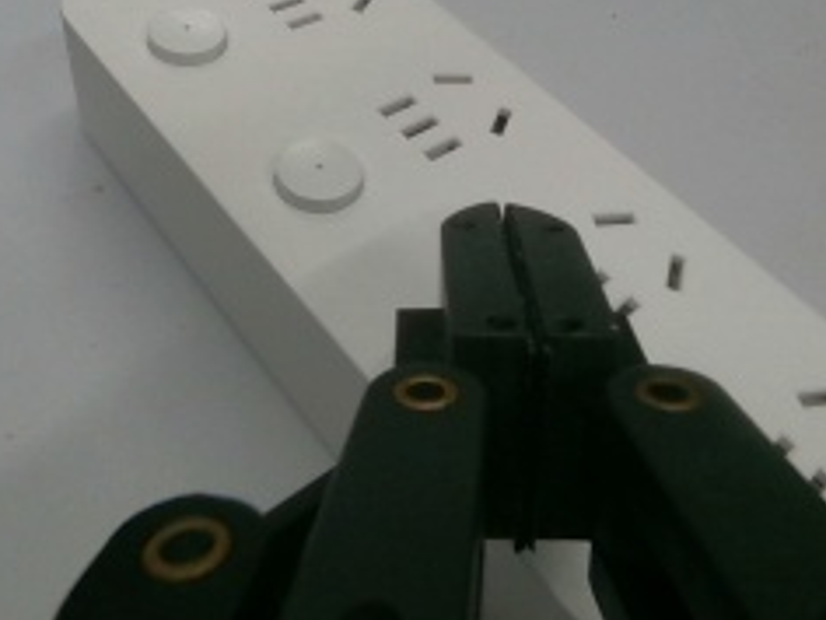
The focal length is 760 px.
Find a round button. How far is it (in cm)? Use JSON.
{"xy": [316, 169], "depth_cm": 12.3}
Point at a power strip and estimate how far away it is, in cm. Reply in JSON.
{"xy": [306, 117], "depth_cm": 13.2}
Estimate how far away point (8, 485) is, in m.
0.116
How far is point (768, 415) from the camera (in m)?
0.110
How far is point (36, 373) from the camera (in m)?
0.128
